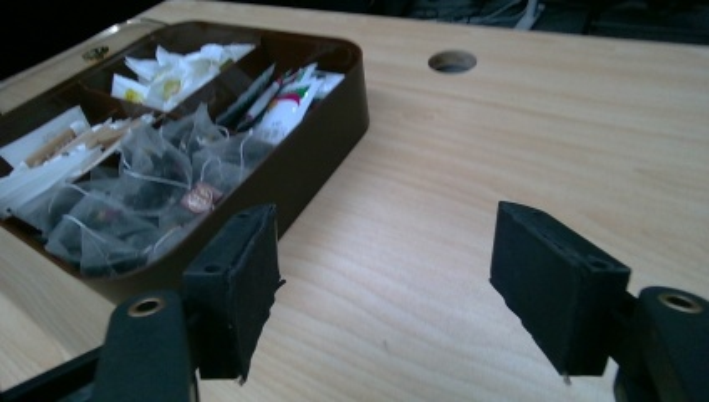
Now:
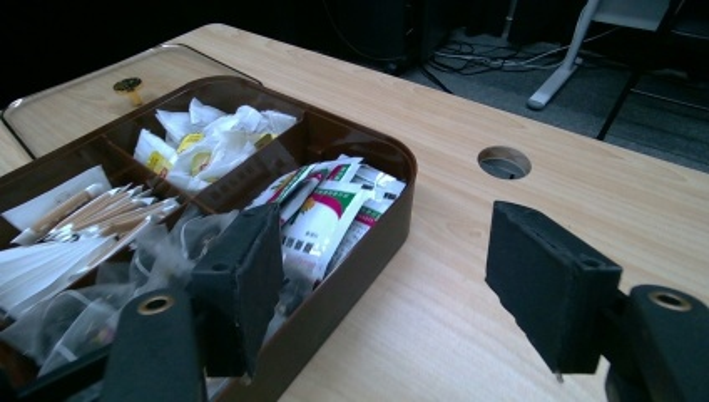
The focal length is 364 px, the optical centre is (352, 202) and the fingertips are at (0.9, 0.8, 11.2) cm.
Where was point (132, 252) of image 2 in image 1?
[119, 154]
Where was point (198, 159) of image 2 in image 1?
[168, 88]
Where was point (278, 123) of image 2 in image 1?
[238, 50]
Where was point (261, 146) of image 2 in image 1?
[225, 68]
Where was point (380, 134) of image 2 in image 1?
[329, 38]
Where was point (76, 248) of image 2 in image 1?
[67, 161]
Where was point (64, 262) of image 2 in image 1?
[59, 171]
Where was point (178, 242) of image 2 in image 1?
[158, 141]
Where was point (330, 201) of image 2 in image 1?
[290, 97]
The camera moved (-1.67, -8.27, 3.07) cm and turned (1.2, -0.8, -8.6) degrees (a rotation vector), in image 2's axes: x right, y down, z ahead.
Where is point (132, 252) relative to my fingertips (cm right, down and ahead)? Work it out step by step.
Match in image 1: (119, 154)
Lens distortion: small
Without the rotation = (119, 154) rotated by (-1.2, 0.8, 8.6) degrees = (136, 129)
Parallax in y = 129 - 252 = -123 px
Pixels from centre = 129 - 202 = -73 px
Depth = (focal length * move down - pixels from centre * move ahead) / parallax = (364 * (-8.27) - (-73) * 3.07) / (-123) = (-3010.28 - (-224.11)) / (-123) = -2786.17 / (-123) = 22.7 cm
Right of the camera = (x - centre x) * depth / focal length = (132 - 352) * 22.7 / 364 = -13.7 cm
Down from the camera = (y - centre y) * depth / focal length = (252 - 202) * 22.7 / 364 = 3.1 cm
Offset = (right, down, depth) - fingertips = (-13.7, 3.1, 22.7) - (0.9, 0.8, 11.2) = (-14.6, 2.3, 11.5) cm
If I closed now, would that point be between the fingertips? no
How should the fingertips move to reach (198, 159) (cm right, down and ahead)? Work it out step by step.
Match in image 1: (168, 88)
Lens distortion: small
Without the rotation = (168, 88) rotated by (-1.2, 0.8, 8.6) degrees = (194, 72)
Parallax in y = 72 - 159 = -87 px
Pixels from centre = 72 - 202 = -130 px
Depth = (focal length * move down - pixels from centre * move ahead) / parallax = (364 * (-8.27) - (-130) * 3.07) / (-87) = (-3010.28 - (-399.1)) / (-87) = -2611.18 / (-87) = 30.0 cm
Right of the camera = (x - centre x) * depth / focal length = (198 - 352) * 30.0 / 364 = -12.7 cm
Down from the camera = (y - centre y) * depth / focal length = (159 - 202) * 30.0 / 364 = -3.5 cm
Offset = (right, down, depth) - fingertips = (-12.7, -3.5, 30.0) - (0.9, 0.8, 11.2) = (-13.6, -4.3, 18.8) cm
If I closed now, would that point be between the fingertips? no
